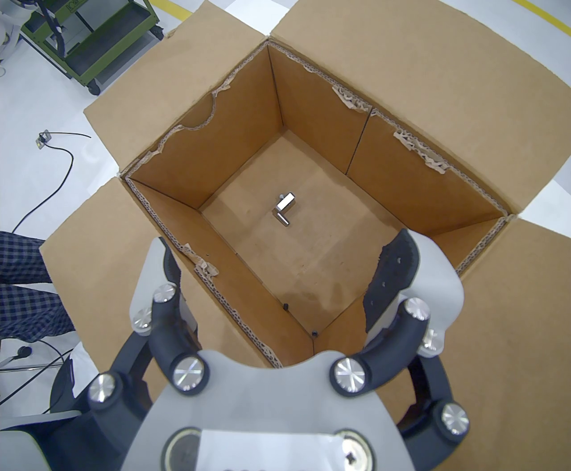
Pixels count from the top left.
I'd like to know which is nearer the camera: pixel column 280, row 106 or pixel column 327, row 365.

pixel column 327, row 365

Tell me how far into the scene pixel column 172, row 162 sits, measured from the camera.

approximately 0.267 metres

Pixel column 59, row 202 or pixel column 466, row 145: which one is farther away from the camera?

pixel column 59, row 202

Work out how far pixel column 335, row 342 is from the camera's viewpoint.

approximately 0.240 metres

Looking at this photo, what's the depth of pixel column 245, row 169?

approximately 0.379 metres

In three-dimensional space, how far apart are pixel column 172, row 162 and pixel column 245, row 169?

approximately 0.135 metres

